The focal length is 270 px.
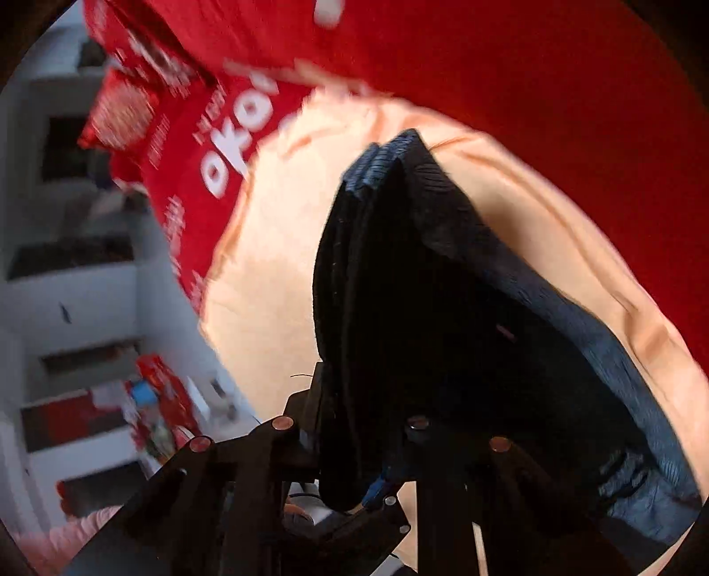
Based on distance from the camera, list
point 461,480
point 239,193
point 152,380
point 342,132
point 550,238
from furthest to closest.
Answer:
point 152,380
point 239,193
point 342,132
point 550,238
point 461,480

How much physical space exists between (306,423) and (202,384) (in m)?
1.725

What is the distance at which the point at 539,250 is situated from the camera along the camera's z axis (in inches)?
6.56

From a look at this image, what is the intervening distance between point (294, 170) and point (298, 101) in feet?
0.336

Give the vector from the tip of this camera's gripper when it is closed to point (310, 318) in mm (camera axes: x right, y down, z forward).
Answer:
(-42, -19, 159)

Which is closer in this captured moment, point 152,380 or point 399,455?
point 399,455

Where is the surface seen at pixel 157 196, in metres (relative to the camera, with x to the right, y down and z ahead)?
(-0.561, -0.309, 0.612)

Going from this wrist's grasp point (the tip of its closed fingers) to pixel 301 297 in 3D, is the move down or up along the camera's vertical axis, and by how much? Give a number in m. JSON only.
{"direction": "up", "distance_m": 0.041}

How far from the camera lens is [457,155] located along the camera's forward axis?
186mm

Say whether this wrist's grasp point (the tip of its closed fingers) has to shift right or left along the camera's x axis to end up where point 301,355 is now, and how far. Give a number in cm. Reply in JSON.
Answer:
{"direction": "left", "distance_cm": 5.5}

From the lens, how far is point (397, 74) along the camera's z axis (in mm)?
153

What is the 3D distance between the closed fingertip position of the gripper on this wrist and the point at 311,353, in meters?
0.172

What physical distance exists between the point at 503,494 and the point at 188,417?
2.794 m

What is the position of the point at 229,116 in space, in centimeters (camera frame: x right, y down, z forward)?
(-21.8, -33.8, 37.8)

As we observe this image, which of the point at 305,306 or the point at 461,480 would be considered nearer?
the point at 461,480

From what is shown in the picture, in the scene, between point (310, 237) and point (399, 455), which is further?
point (310, 237)

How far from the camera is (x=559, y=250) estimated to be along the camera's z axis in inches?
6.22

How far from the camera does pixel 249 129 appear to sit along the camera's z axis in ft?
1.102

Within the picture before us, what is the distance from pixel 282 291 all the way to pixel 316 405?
9.33 inches

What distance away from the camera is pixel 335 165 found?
25.1 centimetres

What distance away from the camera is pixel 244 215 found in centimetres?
33.7

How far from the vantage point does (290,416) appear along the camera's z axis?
0.081m

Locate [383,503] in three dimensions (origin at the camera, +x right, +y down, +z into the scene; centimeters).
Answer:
(1.8, 10.7, 11.6)

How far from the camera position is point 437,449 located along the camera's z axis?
0.064 metres

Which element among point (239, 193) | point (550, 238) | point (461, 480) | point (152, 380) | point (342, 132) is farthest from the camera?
point (152, 380)

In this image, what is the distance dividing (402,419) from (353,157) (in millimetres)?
237

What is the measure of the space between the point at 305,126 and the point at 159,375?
295.8cm
